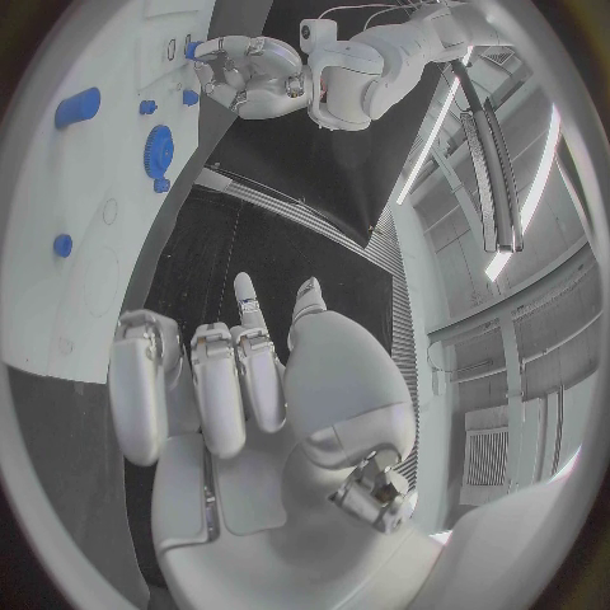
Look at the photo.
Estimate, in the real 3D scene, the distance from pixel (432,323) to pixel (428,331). 0.153 meters
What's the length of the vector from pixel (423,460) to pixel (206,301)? 2.048 meters
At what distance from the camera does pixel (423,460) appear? 1.122 meters
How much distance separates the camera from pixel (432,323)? 1.600 meters
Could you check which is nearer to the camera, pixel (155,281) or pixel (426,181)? pixel (155,281)
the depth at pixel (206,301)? 0.668 meters
